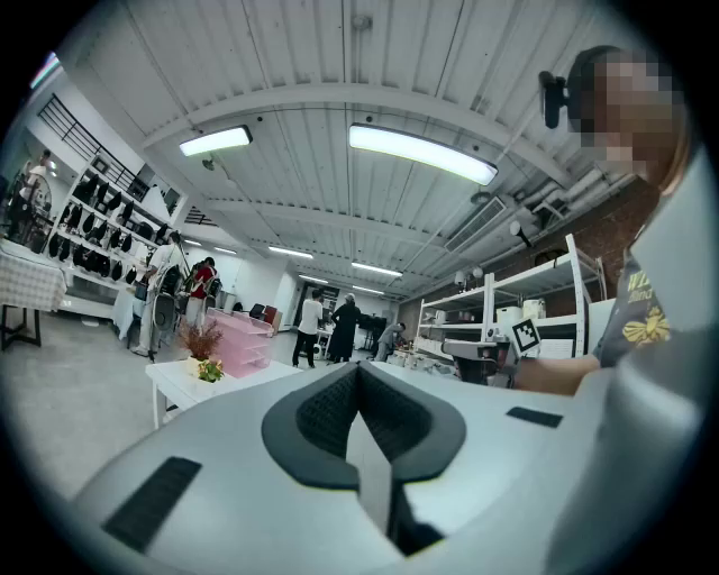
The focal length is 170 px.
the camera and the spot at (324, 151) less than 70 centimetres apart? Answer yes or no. no
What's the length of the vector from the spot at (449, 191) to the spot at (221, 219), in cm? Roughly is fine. 477 centimetres
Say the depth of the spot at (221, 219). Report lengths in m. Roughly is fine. 3.41 metres
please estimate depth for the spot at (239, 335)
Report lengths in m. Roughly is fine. 0.72 metres
